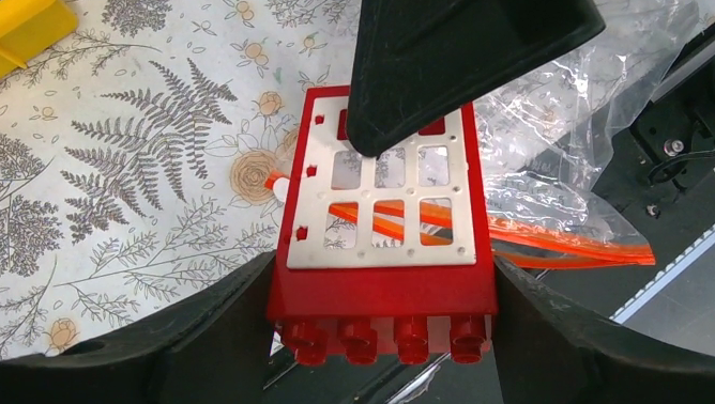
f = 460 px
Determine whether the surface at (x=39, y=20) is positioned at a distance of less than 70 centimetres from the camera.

yes

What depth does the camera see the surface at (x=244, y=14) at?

36.6 centimetres

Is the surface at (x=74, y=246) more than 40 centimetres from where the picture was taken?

no

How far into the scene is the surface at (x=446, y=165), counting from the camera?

15.2 centimetres

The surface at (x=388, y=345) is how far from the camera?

13.3 centimetres

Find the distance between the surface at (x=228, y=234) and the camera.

34.6 centimetres

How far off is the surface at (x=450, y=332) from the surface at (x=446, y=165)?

5.6 centimetres

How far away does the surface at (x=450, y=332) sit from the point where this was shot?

12.4 centimetres

